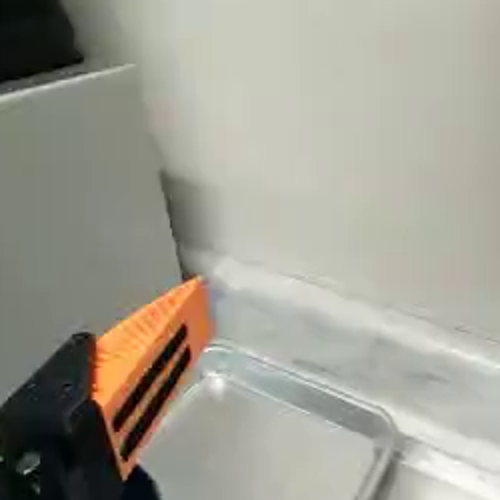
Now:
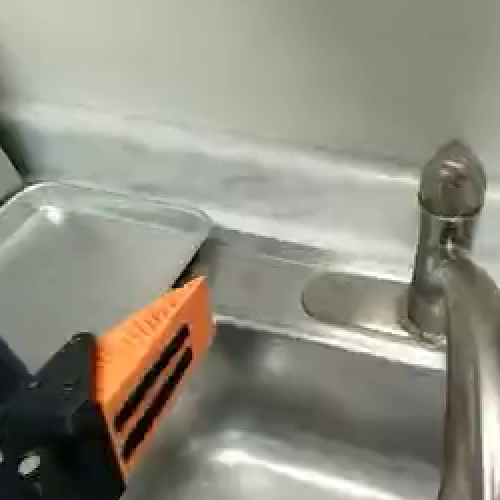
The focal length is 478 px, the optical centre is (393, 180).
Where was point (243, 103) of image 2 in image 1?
[459, 293]
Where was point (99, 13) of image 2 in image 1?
[329, 185]
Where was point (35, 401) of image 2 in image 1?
on the gripper
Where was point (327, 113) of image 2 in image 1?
out of view
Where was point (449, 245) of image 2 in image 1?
out of view
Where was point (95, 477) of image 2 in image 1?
on the gripper
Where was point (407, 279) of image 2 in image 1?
out of view
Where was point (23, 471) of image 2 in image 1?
on the gripper
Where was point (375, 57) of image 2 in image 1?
out of view
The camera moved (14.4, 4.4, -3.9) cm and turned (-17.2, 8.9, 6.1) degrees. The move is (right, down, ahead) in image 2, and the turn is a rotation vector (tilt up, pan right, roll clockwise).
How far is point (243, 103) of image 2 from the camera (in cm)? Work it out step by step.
In image 1: (459, 293)
Lens distortion: small
Corrected for the turn = (459, 293) rotated by (17.2, -8.9, -6.1) degrees = (387, 144)
Disparity in x = 387 - 243 = 144 px
Pixels from centre = 387 - 393 = -6 px
Depth = (focal length * move right - pixels from centre * move ahead) / disparity = (478 * 14.4 - (-6) * (-3.9)) / 144 = (6883.2 - 23.4) / 144 = 6859.8 / 144 = 47.6 cm
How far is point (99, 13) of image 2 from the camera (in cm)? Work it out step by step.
In image 1: (329, 185)
Lens distortion: small
Corrected for the turn = (329, 185) rotated by (17.2, -8.9, -6.1) degrees = (239, 47)
Disparity in x = 239 - 99 = 140 px
Pixels from centre = 239 - 393 = -154 px
Depth = (focal length * move right - pixels from centre * move ahead) / disparity = (478 * 14.4 - (-154) * (-3.9)) / 140 = (6883.2 - 600.6) / 140 = 6282.6 / 140 = 44.9 cm
